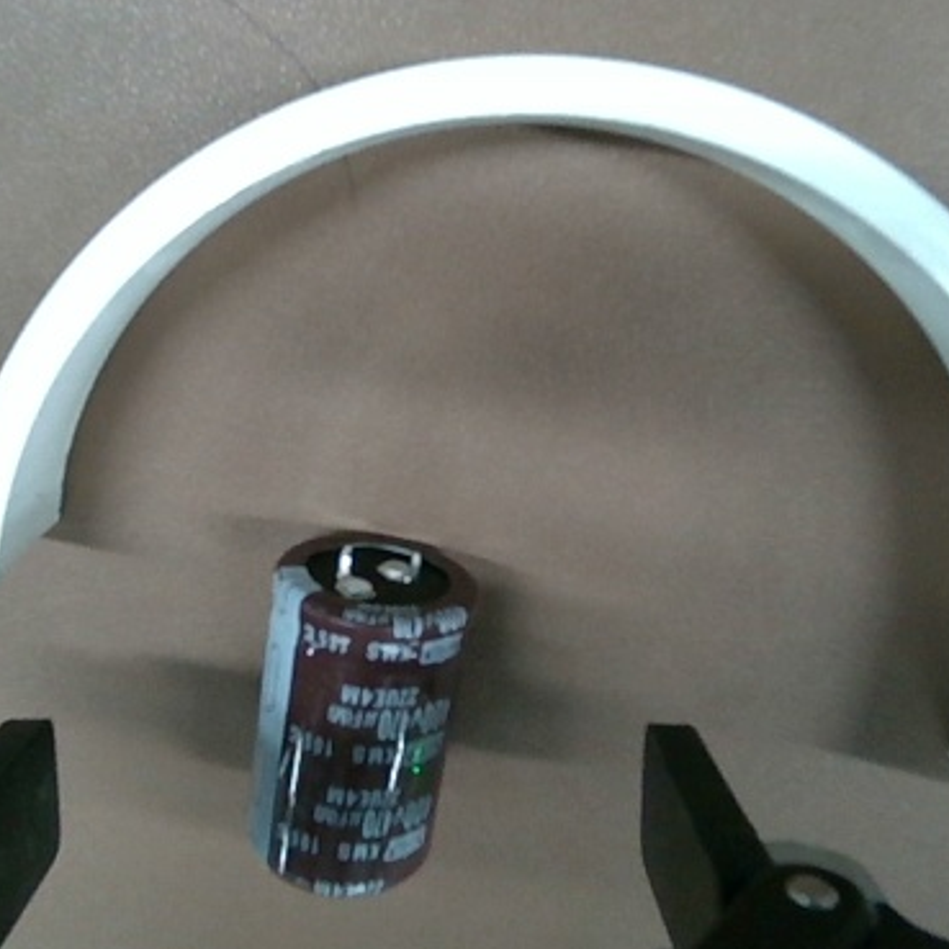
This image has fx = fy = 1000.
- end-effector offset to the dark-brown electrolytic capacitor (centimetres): 0.3 right; 2.1 up; 2.4 back
